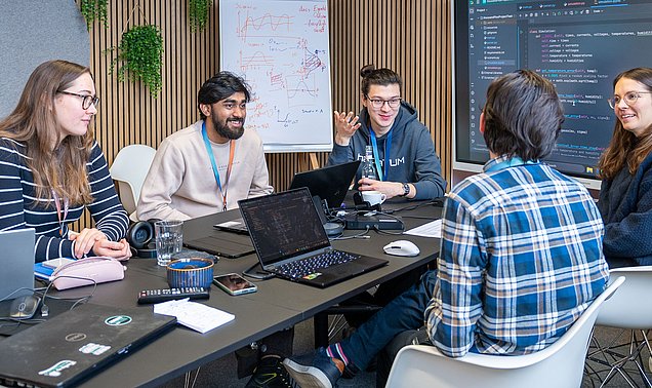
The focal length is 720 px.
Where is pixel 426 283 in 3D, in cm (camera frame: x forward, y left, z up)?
(283, -40, -35)

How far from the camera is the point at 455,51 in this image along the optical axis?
17.2ft

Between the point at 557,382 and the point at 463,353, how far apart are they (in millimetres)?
308

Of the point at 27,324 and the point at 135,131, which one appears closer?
the point at 27,324

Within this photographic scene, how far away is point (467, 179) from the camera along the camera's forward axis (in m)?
1.96

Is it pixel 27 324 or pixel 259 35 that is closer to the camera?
pixel 27 324

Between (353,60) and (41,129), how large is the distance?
3.75m

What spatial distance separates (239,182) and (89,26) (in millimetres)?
2264

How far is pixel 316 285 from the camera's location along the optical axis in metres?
2.32

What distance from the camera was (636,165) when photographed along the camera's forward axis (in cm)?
322

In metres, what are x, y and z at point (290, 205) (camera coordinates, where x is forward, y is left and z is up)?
(2.69, 0.13, -0.04)

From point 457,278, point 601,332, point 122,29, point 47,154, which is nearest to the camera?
point 457,278

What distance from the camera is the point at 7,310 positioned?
201 cm

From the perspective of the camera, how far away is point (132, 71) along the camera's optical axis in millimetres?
5738

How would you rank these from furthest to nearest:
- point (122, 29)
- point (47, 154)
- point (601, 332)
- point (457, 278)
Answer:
1. point (122, 29)
2. point (601, 332)
3. point (47, 154)
4. point (457, 278)

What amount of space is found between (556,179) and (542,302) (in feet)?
1.15

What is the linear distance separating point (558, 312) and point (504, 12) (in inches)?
129

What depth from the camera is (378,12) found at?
235 inches

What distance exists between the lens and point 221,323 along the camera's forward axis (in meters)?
1.94

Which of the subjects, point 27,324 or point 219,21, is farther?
point 219,21

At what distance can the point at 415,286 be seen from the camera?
2.81 metres

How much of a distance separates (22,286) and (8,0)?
3.52m

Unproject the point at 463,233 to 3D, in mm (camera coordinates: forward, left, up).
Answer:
(1896, -363, -104)
